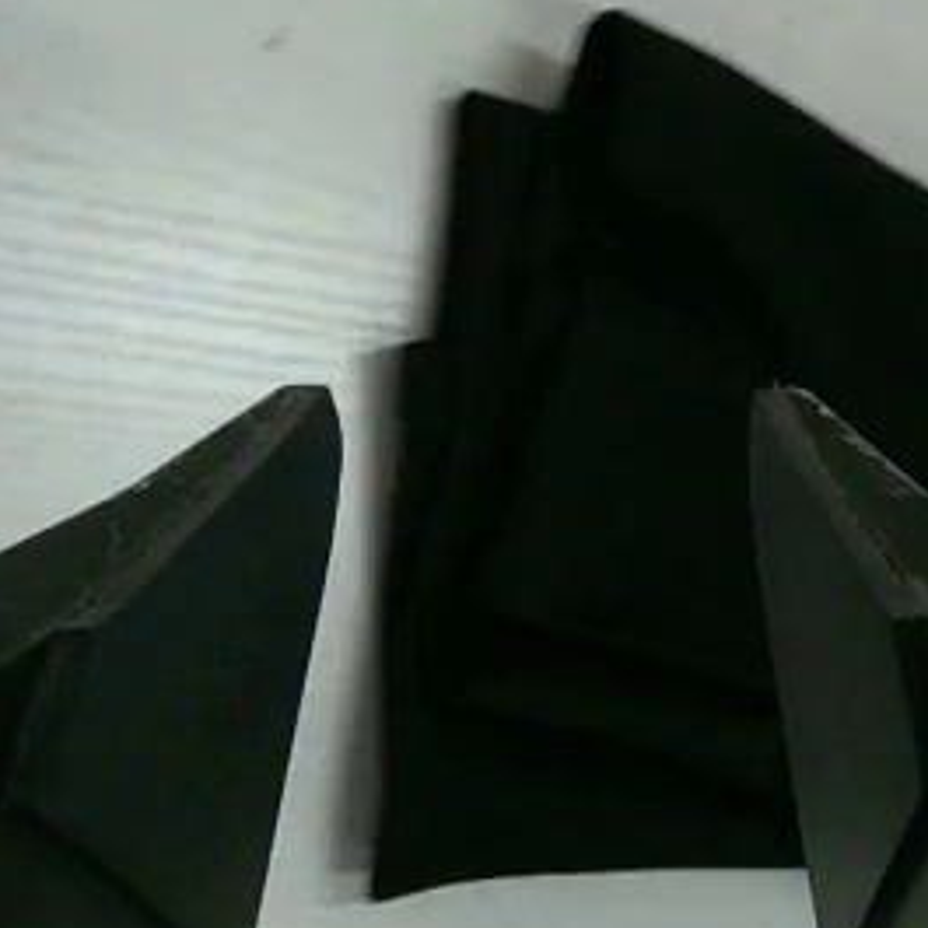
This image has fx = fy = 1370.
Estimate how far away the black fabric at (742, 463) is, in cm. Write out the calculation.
True size: about 17.4 cm
Endpoints: (728, 862), (756, 85)
Size in pixels = sqrt((756 - 728)^2 + (862 - 85)^2) = 778 px
Depth = focal length * true size / size in pixels = 1370 * 17.4 / 778 = 30.6 cm
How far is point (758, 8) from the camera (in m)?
0.354
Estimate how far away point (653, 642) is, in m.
0.291
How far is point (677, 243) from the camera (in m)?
0.297
